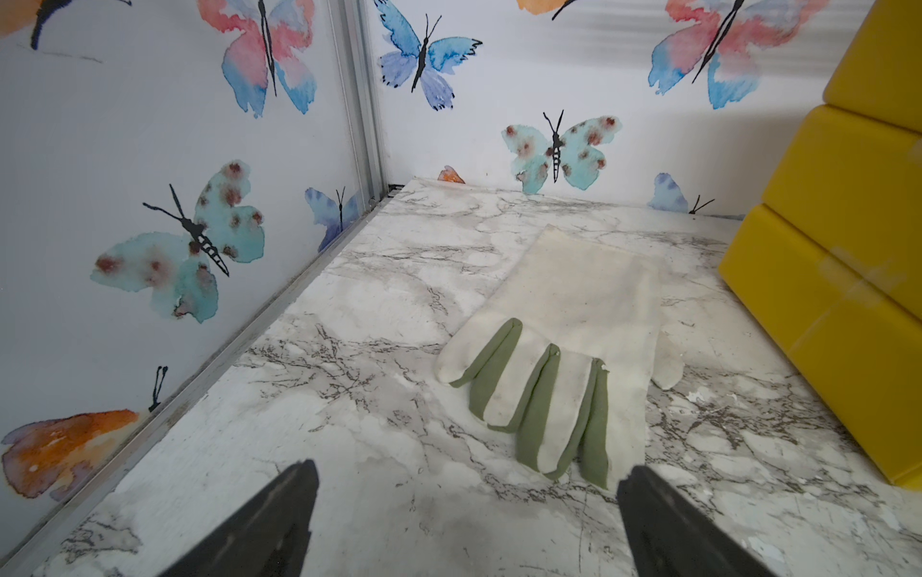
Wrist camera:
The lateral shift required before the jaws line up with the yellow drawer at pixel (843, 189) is 25.3 cm to the right.
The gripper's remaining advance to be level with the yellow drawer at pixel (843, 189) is 16.0 cm.
